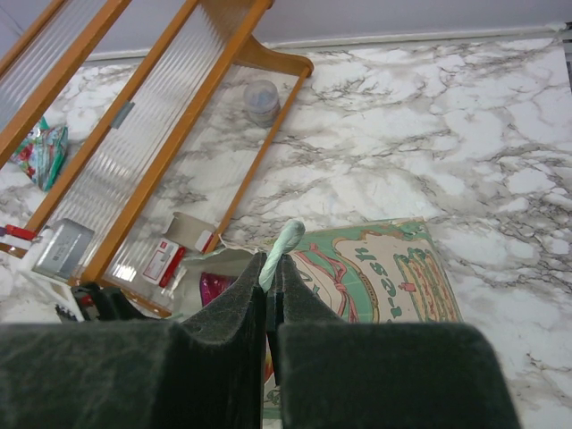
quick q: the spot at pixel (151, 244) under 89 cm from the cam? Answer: Yes.
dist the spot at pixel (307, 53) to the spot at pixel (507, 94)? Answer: 36 cm.
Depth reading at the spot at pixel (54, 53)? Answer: 36 cm.
